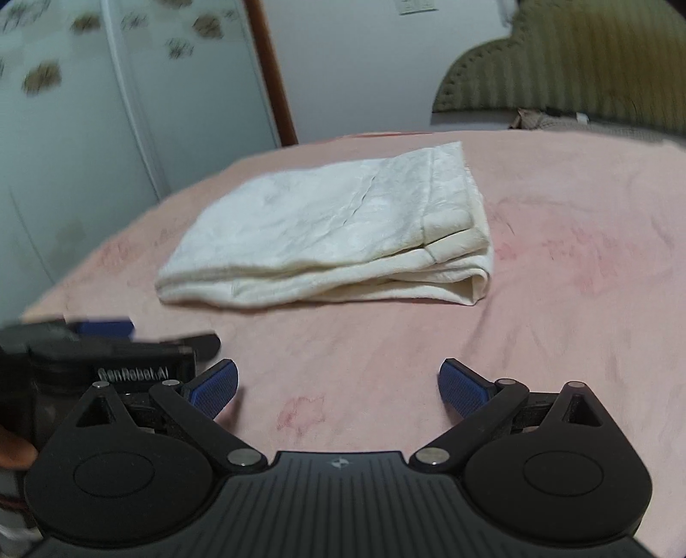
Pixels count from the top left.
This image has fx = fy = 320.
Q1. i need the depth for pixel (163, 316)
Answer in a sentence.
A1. In this image, the depth of pixel (163, 316) is roughly 0.234 metres.

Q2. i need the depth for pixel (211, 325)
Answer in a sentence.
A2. In this image, the depth of pixel (211, 325) is roughly 0.208 metres.

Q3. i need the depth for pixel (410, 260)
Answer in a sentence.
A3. In this image, the depth of pixel (410, 260) is roughly 0.175 metres.

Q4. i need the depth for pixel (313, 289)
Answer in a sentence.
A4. In this image, the depth of pixel (313, 289) is roughly 0.187 metres.

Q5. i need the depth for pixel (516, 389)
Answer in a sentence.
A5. In this image, the depth of pixel (516, 389) is roughly 0.083 metres.

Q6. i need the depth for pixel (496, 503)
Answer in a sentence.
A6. In this image, the depth of pixel (496, 503) is roughly 0.043 metres.

